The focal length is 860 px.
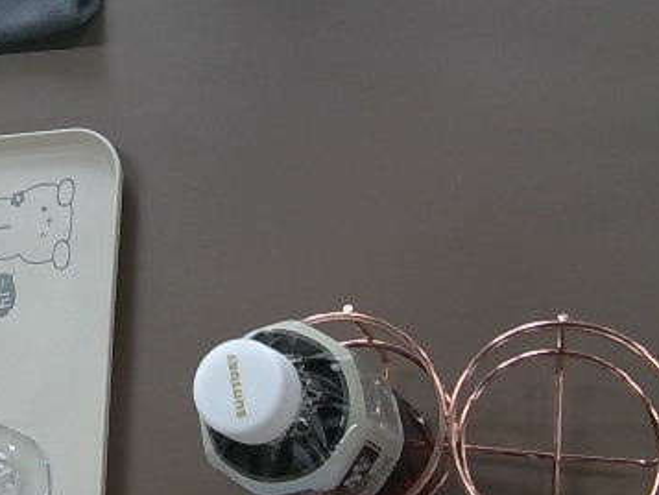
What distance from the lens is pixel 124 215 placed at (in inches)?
21.05

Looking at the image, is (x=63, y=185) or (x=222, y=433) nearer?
(x=222, y=433)

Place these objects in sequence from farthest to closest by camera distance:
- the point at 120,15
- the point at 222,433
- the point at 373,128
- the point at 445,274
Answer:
the point at 120,15 → the point at 373,128 → the point at 445,274 → the point at 222,433

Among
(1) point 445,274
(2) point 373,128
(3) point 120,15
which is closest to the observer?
(1) point 445,274

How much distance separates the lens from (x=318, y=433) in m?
0.30

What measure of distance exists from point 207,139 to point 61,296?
13.4 centimetres

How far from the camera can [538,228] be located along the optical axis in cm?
48.9

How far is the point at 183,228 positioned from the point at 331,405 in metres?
0.25

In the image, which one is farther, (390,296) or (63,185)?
(63,185)

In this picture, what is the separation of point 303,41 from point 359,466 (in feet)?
1.04

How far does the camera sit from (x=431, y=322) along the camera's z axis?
1.587 ft

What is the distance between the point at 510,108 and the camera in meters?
0.51

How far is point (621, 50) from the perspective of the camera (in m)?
0.51

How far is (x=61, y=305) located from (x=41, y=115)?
0.443 ft

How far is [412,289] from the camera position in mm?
490

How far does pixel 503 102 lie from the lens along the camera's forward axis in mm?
513

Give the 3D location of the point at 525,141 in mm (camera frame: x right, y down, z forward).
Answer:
(111, -60, 504)

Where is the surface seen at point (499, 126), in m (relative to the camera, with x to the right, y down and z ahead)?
(0.097, -0.070, 0.509)

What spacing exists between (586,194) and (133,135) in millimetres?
277

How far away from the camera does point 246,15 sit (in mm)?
561

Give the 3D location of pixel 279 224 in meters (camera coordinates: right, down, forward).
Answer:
(-0.030, -0.014, 0.516)

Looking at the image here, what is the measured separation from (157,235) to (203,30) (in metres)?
0.14
